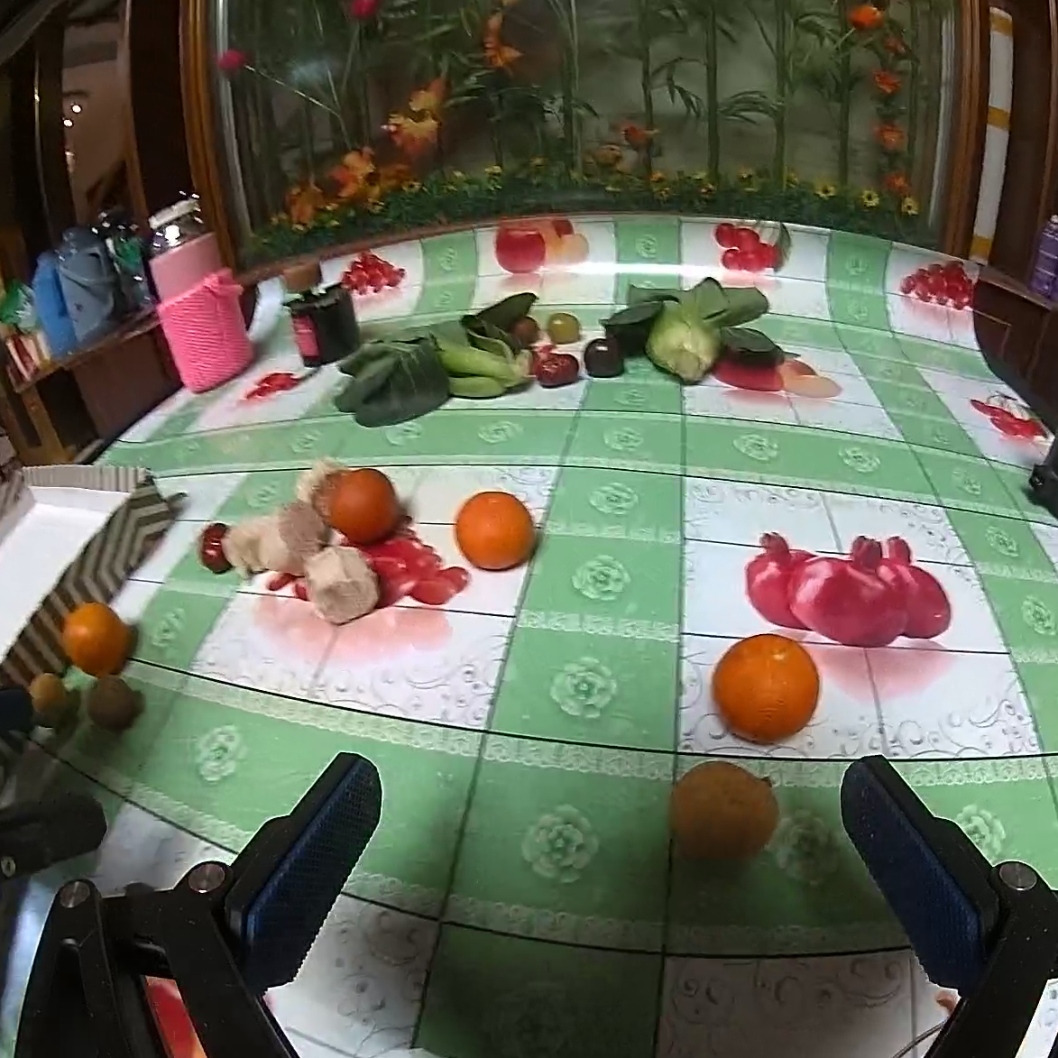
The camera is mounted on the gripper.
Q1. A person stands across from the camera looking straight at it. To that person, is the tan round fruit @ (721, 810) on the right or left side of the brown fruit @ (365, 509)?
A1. left

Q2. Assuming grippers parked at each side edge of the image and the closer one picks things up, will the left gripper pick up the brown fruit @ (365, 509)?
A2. yes

